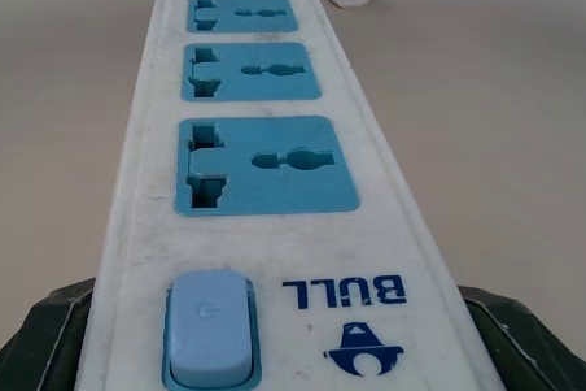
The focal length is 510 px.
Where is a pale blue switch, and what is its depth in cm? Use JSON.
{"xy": [209, 317], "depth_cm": 6.8}
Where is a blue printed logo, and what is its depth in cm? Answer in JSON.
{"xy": [358, 339], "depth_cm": 6.9}
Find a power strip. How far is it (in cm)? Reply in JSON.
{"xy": [287, 361], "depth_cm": 6.7}
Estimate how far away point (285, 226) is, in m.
0.085
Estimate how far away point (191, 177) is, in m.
0.099
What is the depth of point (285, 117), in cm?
11.4
